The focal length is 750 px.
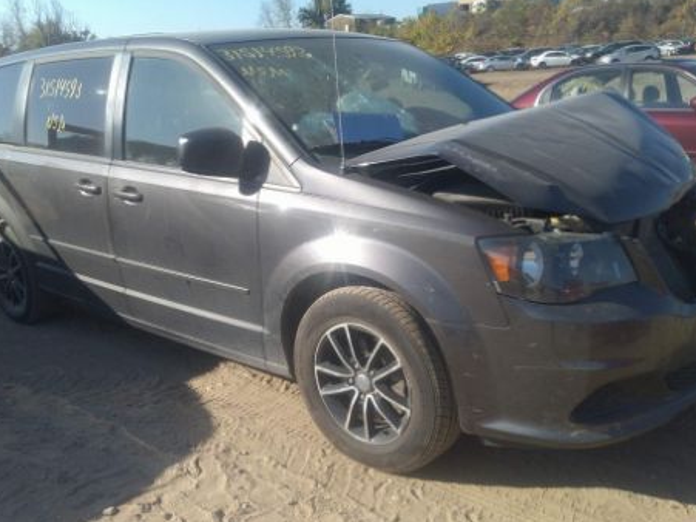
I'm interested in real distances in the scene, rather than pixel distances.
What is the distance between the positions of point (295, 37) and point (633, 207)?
2.05m

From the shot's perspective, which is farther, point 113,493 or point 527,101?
point 527,101

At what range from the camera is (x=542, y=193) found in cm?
277

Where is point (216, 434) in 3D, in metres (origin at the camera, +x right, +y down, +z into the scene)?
(-0.63, 0.83, 3.54)

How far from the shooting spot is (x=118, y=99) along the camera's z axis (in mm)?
3996

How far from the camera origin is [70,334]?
5.00 m

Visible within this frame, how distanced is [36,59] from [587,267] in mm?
3763

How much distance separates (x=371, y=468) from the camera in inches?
126

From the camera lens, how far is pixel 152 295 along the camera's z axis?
400cm

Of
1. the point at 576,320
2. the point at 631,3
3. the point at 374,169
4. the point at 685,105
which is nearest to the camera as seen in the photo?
the point at 576,320

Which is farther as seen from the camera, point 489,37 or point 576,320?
point 489,37

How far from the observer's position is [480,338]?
274cm

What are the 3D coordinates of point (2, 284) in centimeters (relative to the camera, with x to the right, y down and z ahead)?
(-253, 17, 533)

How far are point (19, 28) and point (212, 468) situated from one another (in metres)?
60.2

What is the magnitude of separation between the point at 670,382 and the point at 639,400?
0.85 ft

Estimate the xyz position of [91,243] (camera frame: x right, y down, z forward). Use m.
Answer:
(-1.49, -0.10, 4.27)

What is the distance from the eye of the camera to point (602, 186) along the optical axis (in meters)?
2.96

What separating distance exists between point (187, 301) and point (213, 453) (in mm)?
822

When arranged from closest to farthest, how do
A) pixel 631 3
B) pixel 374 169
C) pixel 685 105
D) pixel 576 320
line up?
pixel 576 320 < pixel 374 169 < pixel 685 105 < pixel 631 3

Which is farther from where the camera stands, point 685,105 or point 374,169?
point 685,105

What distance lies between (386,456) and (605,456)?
95 cm

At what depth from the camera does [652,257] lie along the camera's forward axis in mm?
3043

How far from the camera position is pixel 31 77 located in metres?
4.73
